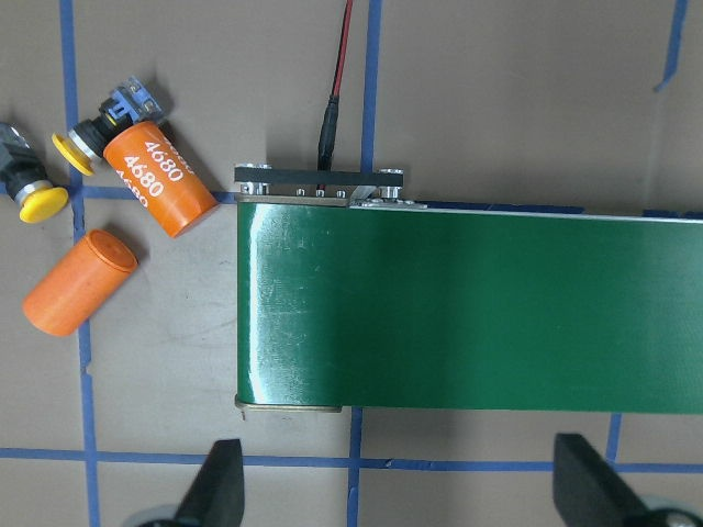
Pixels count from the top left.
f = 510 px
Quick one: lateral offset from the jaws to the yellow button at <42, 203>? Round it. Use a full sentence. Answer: Taken left-right from the claw, the yellow button at <42, 203> is located 25 centimetres to the left.
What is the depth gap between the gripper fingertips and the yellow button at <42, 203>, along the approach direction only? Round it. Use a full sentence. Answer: The fingertips would draw level with the yellow button at <42, 203> after a forward move of 24 centimetres.
